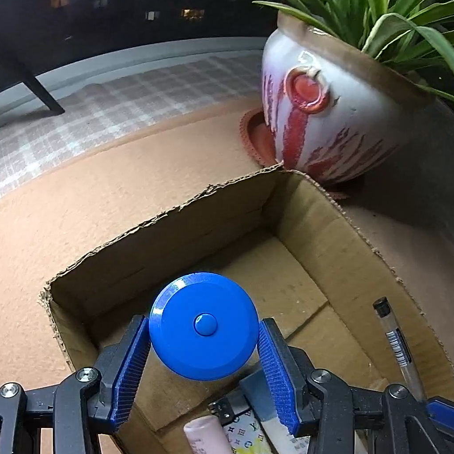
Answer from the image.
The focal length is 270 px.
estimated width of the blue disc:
0.048 metres.
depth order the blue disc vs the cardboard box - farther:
The cardboard box.
